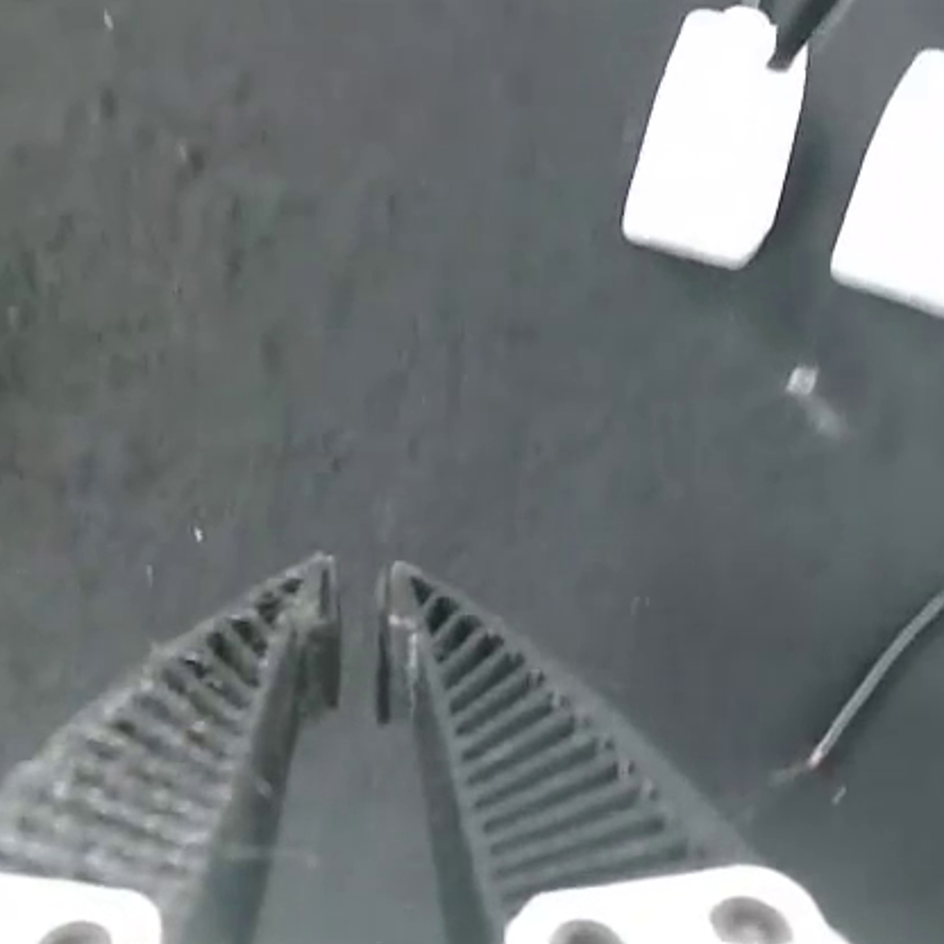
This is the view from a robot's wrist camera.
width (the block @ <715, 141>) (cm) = 3.2
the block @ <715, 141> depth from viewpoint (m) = 0.227
